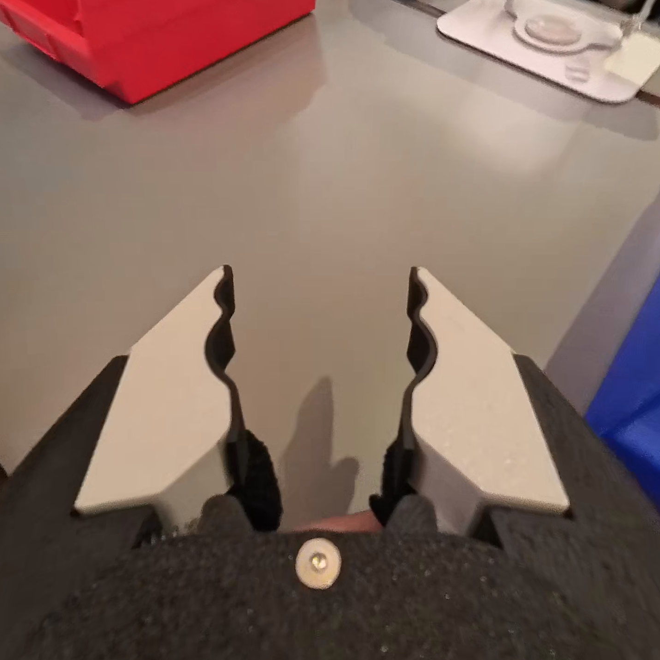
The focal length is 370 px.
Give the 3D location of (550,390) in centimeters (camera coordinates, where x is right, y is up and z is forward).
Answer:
(4.8, -1.2, 8.3)

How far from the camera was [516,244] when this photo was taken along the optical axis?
0.275 meters

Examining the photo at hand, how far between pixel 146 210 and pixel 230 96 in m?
0.157

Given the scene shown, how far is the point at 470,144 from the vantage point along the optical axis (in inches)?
12.78

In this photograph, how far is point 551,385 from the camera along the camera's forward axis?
3.31 inches

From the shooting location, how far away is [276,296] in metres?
0.245

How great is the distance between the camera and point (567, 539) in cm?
5.9

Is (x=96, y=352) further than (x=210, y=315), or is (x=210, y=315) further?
(x=96, y=352)

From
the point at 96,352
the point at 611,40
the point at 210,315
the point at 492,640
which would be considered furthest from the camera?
the point at 611,40

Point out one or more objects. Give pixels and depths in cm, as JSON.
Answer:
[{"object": "grey table", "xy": [314, 159], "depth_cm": 30.7}, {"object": "red bin", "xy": [150, 21], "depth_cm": 28.8}, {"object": "white stand", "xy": [553, 39], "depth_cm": 39.3}]

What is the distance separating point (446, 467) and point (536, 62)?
489 mm

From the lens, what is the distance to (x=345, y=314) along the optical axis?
241 millimetres

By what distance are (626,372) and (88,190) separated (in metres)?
0.375

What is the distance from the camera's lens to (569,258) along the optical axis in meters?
0.271

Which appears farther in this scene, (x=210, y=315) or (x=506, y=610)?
(x=210, y=315)

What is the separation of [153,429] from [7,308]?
23.6 cm

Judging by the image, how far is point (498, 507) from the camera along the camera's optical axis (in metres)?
0.063

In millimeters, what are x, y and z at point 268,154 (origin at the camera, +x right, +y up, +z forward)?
(-54, 153, 308)
